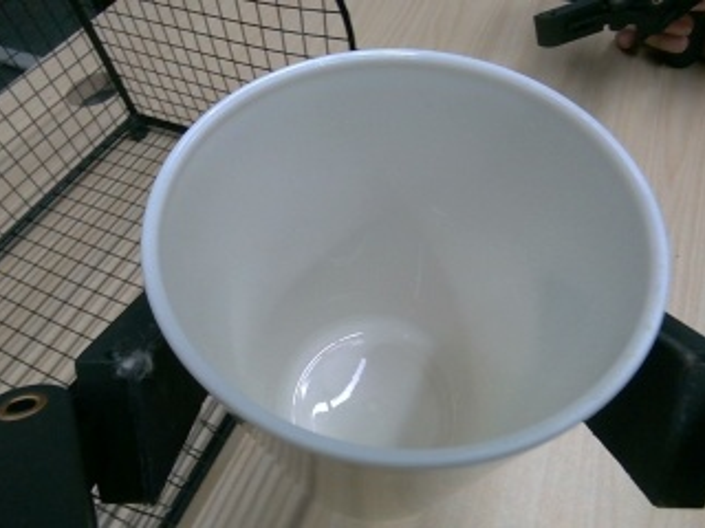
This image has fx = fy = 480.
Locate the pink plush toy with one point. I don't see a pink plush toy.
